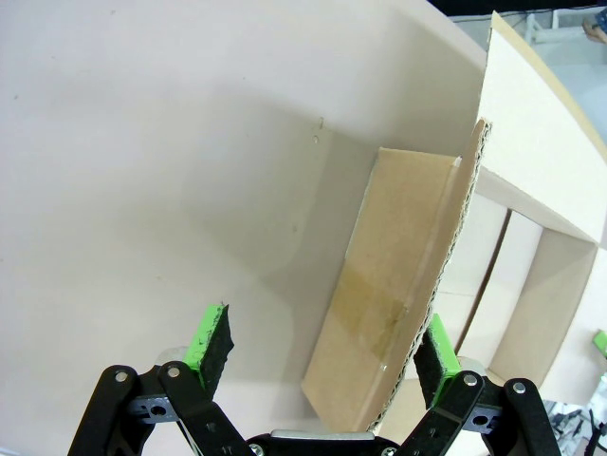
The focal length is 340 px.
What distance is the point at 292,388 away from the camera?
0.338m

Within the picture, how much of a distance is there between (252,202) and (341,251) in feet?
0.317

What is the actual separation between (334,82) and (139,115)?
0.522ft

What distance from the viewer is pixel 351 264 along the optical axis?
0.309 meters

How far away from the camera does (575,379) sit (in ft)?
1.295

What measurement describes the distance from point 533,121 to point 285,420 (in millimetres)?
386

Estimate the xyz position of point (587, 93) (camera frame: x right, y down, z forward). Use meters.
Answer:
(1.398, -0.685, 1.175)

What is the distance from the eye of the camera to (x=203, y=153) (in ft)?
0.816

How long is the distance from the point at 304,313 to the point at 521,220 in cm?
32.8

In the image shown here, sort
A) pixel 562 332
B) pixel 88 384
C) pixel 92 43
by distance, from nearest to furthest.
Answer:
pixel 92 43, pixel 88 384, pixel 562 332

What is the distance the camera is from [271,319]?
307mm

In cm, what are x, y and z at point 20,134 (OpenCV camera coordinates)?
(-21.2, -7.4, 18.8)

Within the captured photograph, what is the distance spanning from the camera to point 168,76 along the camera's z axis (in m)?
0.223

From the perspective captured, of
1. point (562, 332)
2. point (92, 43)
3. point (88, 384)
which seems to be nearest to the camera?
point (92, 43)

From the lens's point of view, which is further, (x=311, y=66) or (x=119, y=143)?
(x=311, y=66)

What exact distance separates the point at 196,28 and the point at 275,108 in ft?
0.297

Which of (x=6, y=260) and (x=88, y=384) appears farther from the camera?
(x=88, y=384)

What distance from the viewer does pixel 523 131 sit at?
0.743 ft

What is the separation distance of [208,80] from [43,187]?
15.1cm

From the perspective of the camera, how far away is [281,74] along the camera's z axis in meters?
0.254

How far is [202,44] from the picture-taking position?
0.226 meters

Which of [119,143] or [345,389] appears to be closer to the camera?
[119,143]

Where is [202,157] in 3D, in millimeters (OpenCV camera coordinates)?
(-76, -57, 249)
